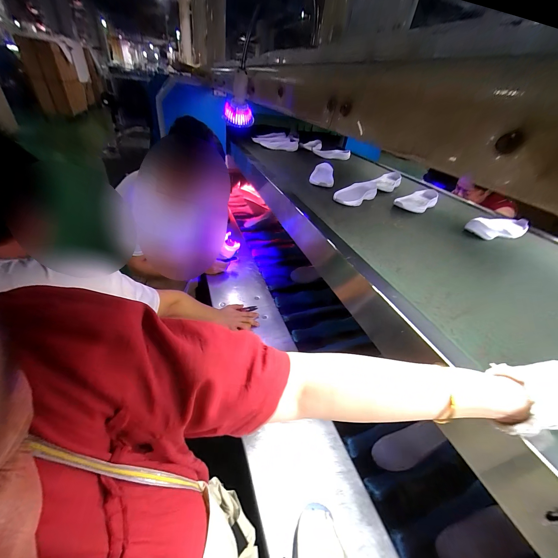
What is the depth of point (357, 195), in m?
0.83
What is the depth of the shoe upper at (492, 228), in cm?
75.7
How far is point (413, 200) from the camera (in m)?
0.85
